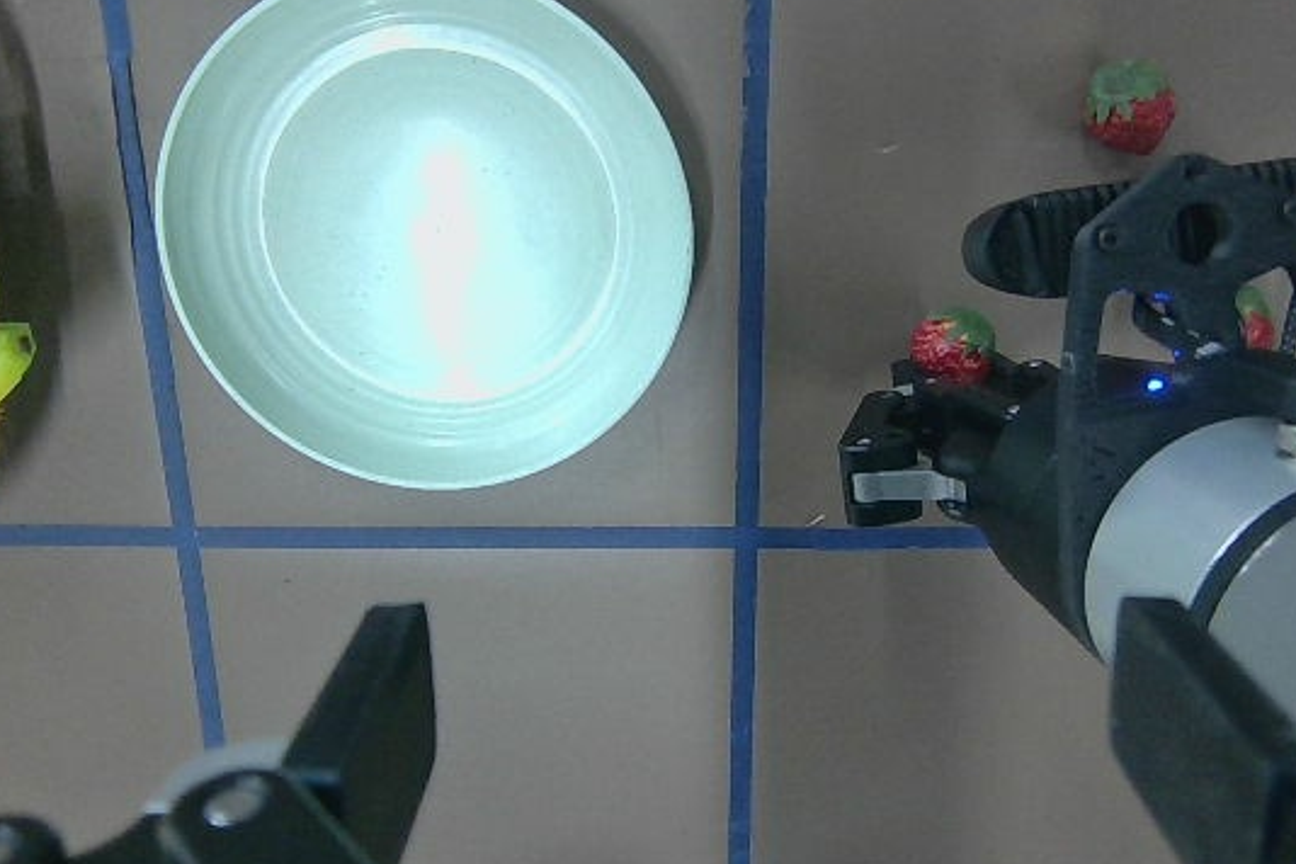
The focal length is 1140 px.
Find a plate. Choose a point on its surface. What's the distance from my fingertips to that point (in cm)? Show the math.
Where the fingertips would meet: at (771, 621), depth ~ 15.9 cm
Plate: at (423, 214), depth ~ 43.5 cm
Forward = object depth - fingertip depth = 43.5 - 15.9 = 27.6 cm
Right of the fingertips ~ -11.3 cm
Down from the fingertips ~ -8.9 cm
Straight-line distance = sqrt(forward**2 + right**2 + down**2) = sqrt(27.6**2 + (-11.3)**2 + (-8.9)**2) = 31.1 cm
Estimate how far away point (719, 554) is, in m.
0.486
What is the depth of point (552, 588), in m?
0.491
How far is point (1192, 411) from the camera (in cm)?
26.7
